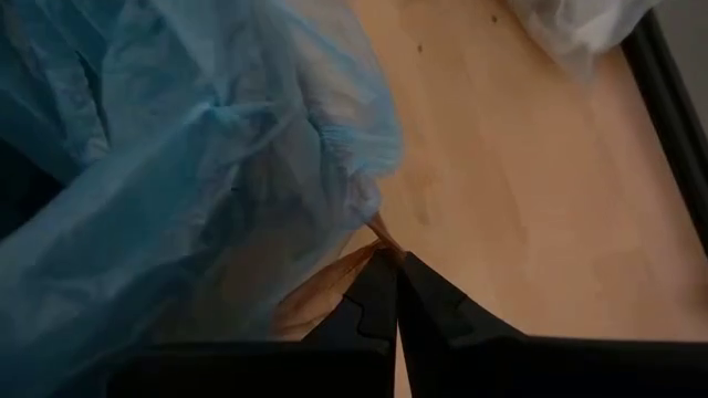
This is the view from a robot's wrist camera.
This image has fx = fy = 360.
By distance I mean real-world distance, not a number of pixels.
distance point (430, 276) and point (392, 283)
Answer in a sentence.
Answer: They're about 1.0 centimeters apart.
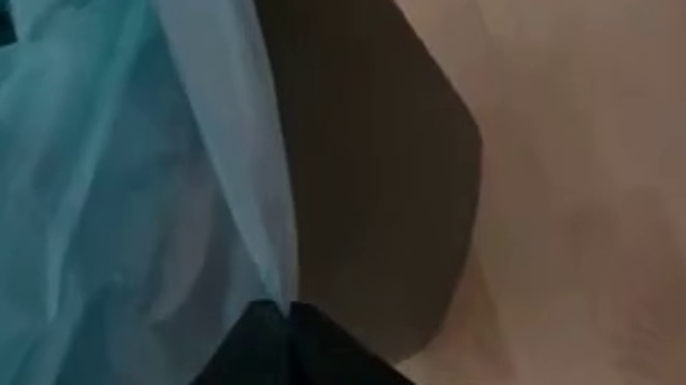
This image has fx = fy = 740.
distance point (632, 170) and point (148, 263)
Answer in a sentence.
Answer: They're about 29.3 centimeters apart.
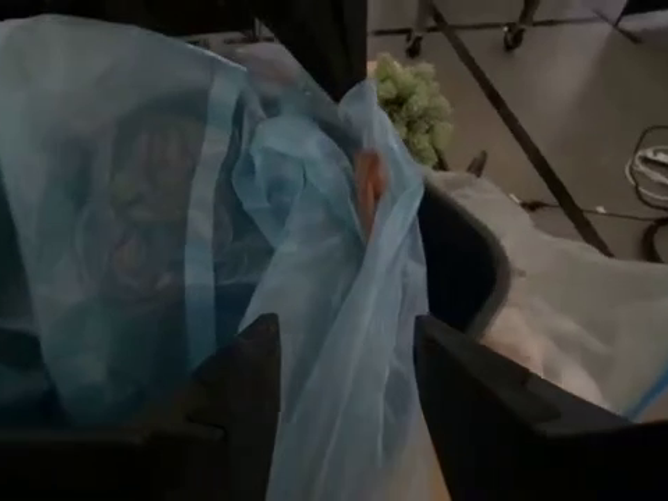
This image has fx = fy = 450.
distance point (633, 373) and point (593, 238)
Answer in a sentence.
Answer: They're about 153.3 centimeters apart.
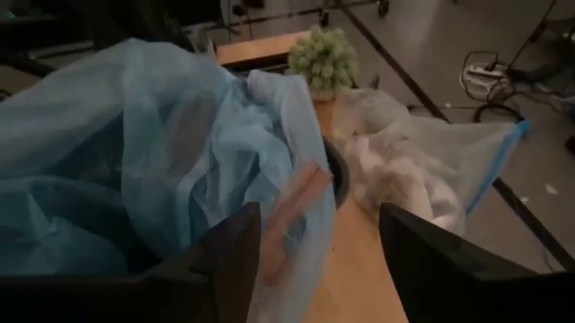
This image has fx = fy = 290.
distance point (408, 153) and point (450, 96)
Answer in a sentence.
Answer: They're about 180.9 centimeters apart.
